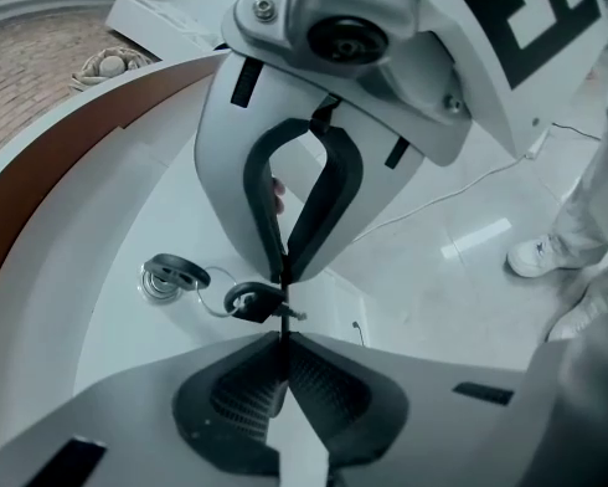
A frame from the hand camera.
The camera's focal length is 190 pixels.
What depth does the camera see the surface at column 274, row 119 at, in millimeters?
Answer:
78 millimeters
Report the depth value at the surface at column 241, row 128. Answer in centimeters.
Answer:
7.9 centimeters
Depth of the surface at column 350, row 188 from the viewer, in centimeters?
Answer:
10.4 centimeters
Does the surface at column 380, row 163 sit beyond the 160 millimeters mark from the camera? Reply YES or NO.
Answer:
NO
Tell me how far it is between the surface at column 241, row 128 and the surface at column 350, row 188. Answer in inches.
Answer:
2.6 inches
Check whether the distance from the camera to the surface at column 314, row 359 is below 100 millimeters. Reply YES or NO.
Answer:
YES
